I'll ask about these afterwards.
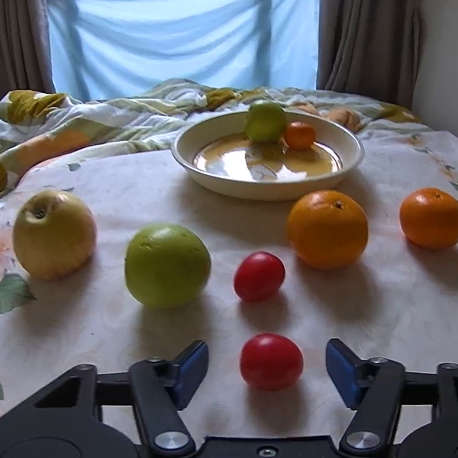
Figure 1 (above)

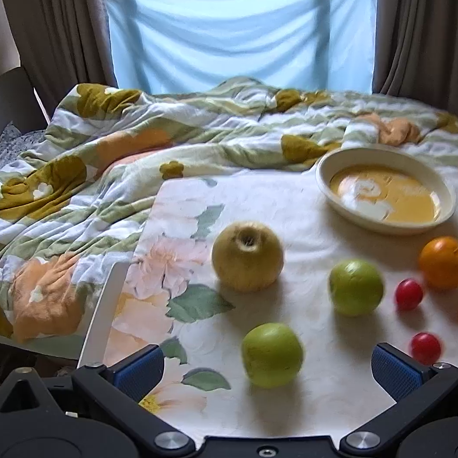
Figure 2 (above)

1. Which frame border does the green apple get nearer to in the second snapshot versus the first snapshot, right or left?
right
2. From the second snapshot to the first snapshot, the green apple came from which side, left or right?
right
